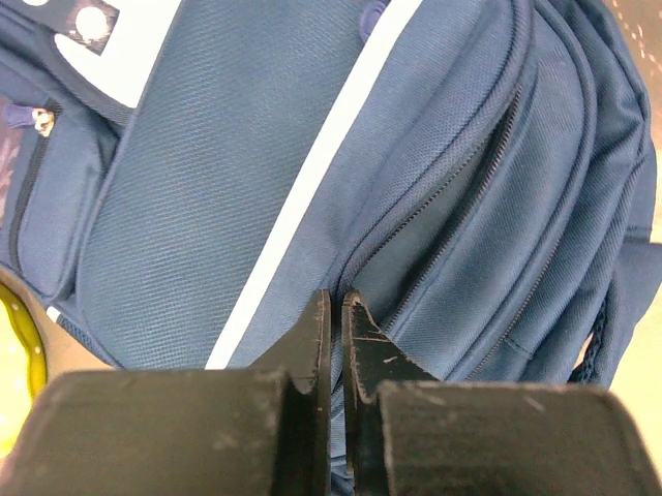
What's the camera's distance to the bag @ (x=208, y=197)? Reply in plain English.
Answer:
175 millimeters or so.
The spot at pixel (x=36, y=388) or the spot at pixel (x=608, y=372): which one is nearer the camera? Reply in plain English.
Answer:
It looks like the spot at pixel (x=608, y=372) is nearer.
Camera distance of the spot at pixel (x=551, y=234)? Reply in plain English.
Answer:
About 156 millimeters from the camera.
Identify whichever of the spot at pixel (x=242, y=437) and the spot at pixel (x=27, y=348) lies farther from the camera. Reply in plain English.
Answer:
The spot at pixel (x=27, y=348) sits farther back.
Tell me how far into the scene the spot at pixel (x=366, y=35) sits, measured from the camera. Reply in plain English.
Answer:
The camera is 142 millimeters from the spot at pixel (x=366, y=35).
